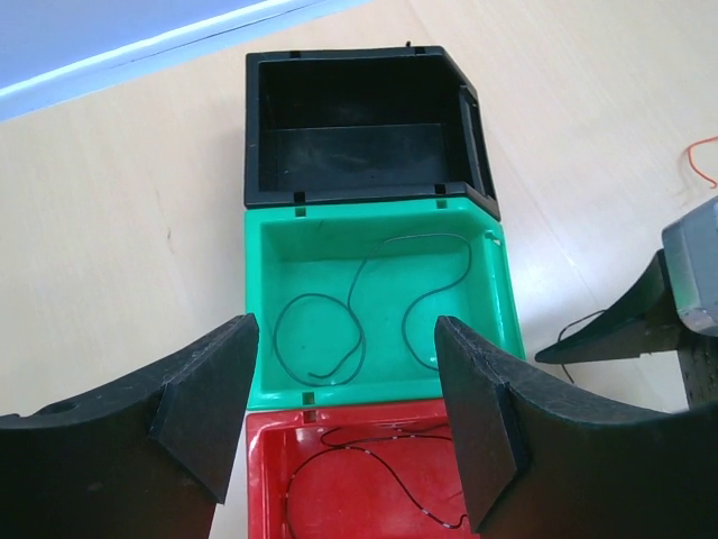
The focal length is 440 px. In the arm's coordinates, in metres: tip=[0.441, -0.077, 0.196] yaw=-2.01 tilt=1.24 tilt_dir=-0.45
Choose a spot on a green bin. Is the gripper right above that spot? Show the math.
Green bin: pixel (370, 219)
Spot straight below the gripper: (349, 383)
Offset right in the image ≈ 0.013 m
Offset up in the image ≈ 0.093 m
Image right, in the arm's axes = (cos(yaw), sin(yaw)) = (cos(-2.01), sin(-2.01)) = (-0.425, -0.905)
Image up, in the arm's axes = (-sin(yaw), cos(yaw)) = (0.905, -0.425)
Move = offset right · image right + offset up · image up = 0.013 · (-0.425, -0.905) + 0.093 · (0.905, -0.425) = (0.079, -0.051) m
New position = tip + move = (0.441, -0.077) + (0.079, -0.051) = (0.520, -0.128) m
Distance to move = √(0.079² + (-0.051)²) = 0.094 m
Lined up (within 0.02 m)? 0.094 ≥ 0.02, so no
